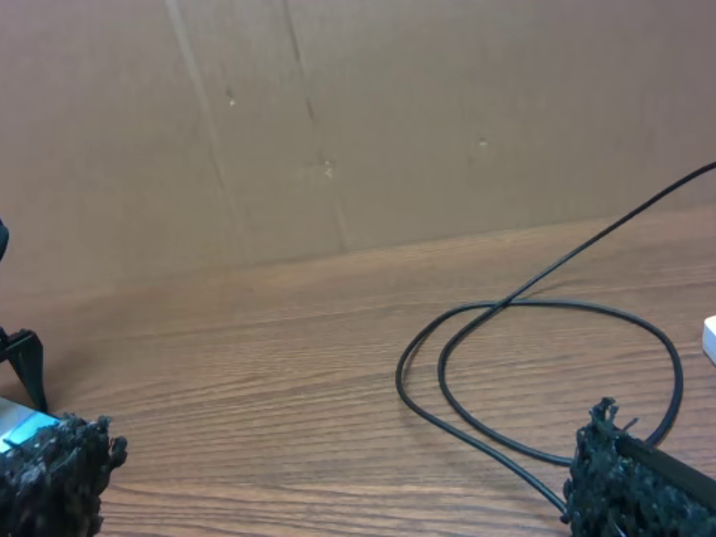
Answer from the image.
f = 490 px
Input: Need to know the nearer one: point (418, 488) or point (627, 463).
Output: Weighing point (418, 488) against point (627, 463) for camera distance, the nearer is point (627, 463).
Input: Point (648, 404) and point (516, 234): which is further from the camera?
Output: Depth comparison of point (648, 404) and point (516, 234): the farther is point (516, 234).
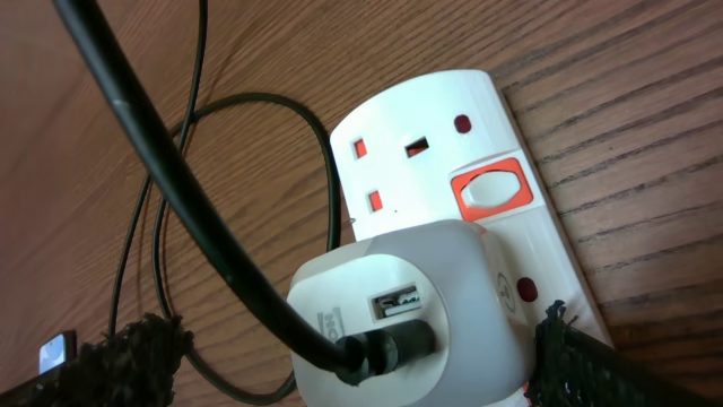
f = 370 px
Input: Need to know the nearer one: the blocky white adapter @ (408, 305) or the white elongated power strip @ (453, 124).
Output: Weighing the blocky white adapter @ (408, 305) against the white elongated power strip @ (453, 124) for camera distance, the nearer is the blocky white adapter.
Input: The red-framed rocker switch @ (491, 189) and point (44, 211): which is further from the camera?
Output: Depth comparison of the red-framed rocker switch @ (491, 189) and point (44, 211): the farther is point (44, 211).
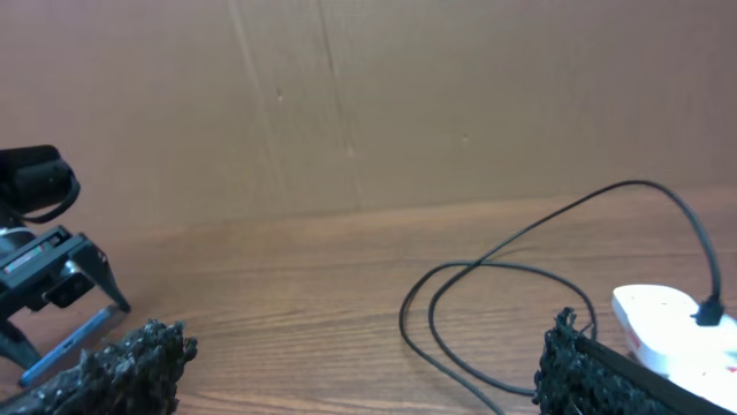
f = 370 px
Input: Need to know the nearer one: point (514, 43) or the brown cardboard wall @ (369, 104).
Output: Weighing point (514, 43) against the brown cardboard wall @ (369, 104) for camera distance, the nearer is point (514, 43).
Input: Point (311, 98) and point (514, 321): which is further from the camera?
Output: Depth comparison of point (311, 98) and point (514, 321): the farther is point (311, 98).
